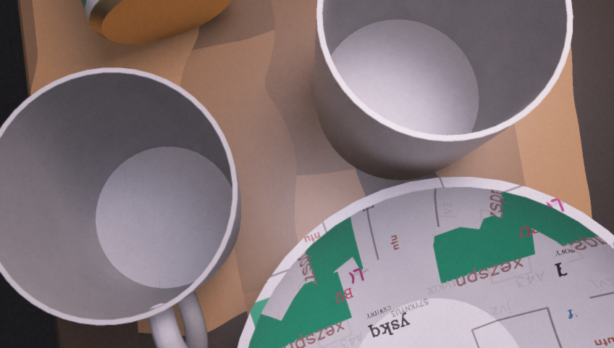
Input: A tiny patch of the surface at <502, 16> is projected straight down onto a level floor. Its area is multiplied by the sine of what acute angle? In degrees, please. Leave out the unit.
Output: 1
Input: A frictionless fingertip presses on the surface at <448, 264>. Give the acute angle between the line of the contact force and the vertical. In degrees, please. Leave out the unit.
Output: 42
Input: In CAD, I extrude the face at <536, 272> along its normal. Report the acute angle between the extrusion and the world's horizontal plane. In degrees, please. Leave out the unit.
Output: 45
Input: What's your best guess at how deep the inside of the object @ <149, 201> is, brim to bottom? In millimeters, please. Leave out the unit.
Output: 109
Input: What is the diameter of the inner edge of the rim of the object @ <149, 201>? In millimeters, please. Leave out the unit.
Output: 87
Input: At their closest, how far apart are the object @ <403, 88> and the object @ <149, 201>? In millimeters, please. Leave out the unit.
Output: 43
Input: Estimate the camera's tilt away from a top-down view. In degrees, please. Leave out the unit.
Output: 8
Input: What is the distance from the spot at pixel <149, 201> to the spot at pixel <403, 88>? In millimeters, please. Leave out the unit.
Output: 142
